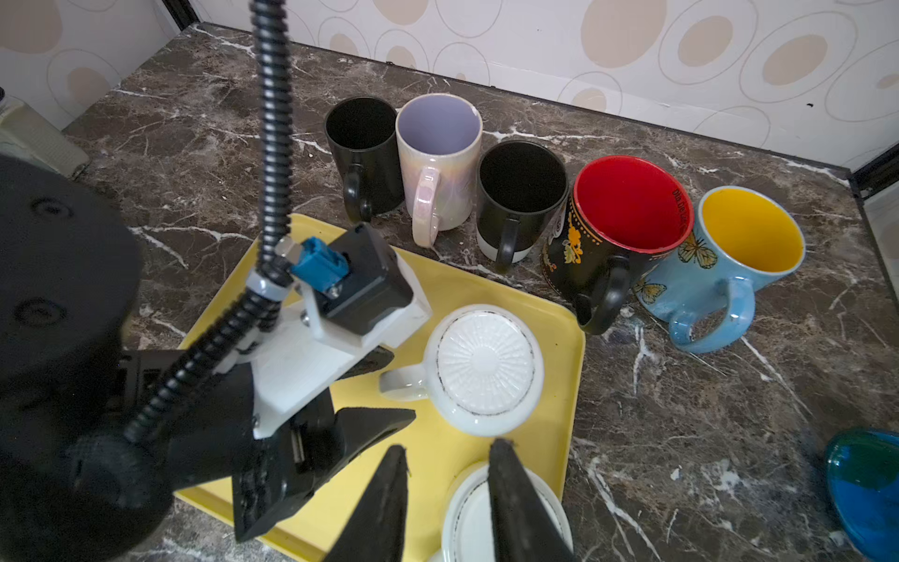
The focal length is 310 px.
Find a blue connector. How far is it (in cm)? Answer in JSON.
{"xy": [319, 265], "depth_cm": 11.2}
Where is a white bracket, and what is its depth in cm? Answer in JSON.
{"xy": [300, 371], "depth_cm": 13.2}
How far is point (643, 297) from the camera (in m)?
0.346
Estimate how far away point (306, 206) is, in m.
0.405
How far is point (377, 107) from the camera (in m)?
0.359
